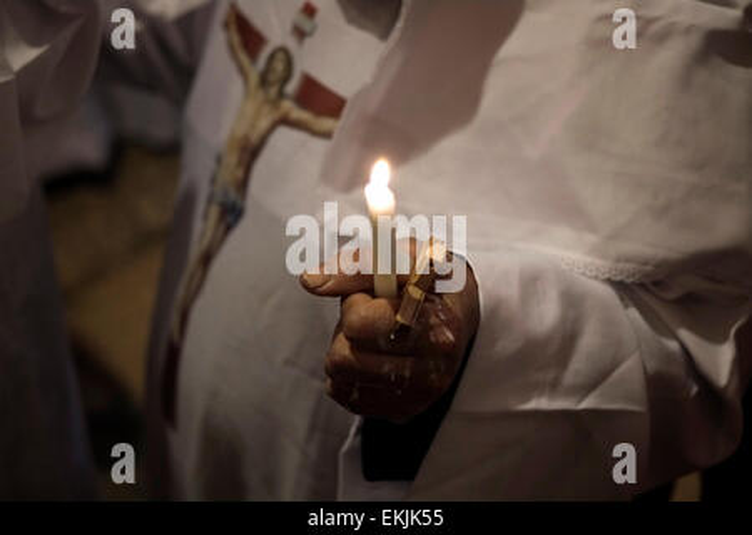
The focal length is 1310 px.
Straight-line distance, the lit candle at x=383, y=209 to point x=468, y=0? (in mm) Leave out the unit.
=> 329
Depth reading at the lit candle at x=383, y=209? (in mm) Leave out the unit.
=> 808
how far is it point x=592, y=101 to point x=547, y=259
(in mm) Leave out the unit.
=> 132
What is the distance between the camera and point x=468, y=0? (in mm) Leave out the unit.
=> 1072
